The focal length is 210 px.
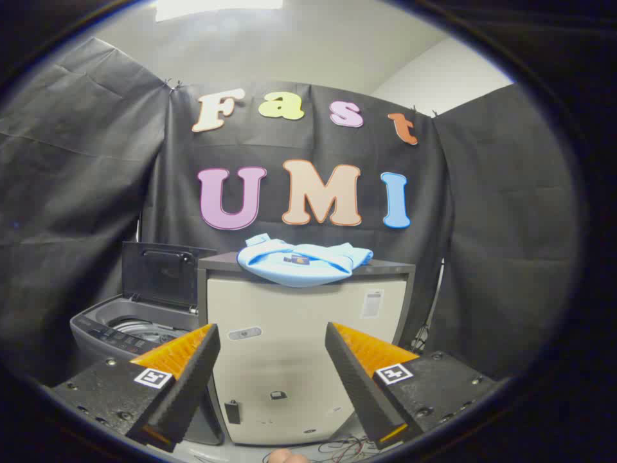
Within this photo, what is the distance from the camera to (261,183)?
835 mm

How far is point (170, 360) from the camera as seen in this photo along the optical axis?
6.9 centimetres

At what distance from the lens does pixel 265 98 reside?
0.87m

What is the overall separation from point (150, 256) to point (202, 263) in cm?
41.4

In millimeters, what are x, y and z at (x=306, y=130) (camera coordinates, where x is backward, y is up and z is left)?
(-882, 538, -9)

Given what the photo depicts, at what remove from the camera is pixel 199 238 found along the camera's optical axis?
833mm

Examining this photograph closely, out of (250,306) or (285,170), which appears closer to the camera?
(250,306)

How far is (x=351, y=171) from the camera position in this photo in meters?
0.89

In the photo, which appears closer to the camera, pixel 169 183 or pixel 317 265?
pixel 317 265

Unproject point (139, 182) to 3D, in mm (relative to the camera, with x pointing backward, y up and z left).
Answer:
(-657, 252, 703)

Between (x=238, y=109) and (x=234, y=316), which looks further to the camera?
(x=238, y=109)

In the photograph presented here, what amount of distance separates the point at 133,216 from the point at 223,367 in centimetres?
81.1

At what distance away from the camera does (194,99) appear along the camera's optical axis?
2.636ft

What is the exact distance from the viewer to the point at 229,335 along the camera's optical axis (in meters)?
0.28

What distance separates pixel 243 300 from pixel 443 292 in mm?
1172

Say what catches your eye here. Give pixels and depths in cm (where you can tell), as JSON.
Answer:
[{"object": "white wall", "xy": [438, 77]}, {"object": "grey top-loading washing machine", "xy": [123, 331]}, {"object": "tall cream cabinet", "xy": [303, 360], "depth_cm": 30.4}]

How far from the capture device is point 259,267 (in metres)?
0.28

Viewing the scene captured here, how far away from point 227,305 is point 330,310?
0.538 ft
